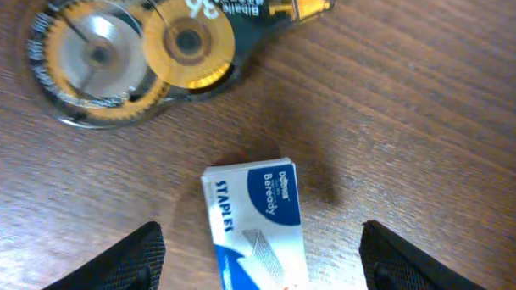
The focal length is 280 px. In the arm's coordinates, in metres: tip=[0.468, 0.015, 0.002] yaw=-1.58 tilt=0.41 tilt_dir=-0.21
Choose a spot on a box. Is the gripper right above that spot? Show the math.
Box: at (251, 189)
Spot straight below the gripper: (262, 235)
Error right in the image ≈ -0.004 m
Error up in the image ≈ 0.017 m
Image right, in the arm's axes = (cos(yaw), sin(yaw)) = (cos(-1.58), sin(-1.58)) = (-0.009, -1.000)
Image up, in the arm's axes = (-sin(yaw), cos(yaw)) = (1.000, -0.009)
Move = error right · image right + error up · image up = -0.004 · (-0.009, -1.000) + 0.017 · (1.000, -0.009) = (0.017, 0.004) m
Target = tip + move = (0.468, 0.015) + (0.017, 0.004) = (0.485, 0.019) m
Distance to move = √(0.017² + 0.004²) = 0.017 m
Lined up (within 0.02 m)? 0.017 < 0.02, so yes
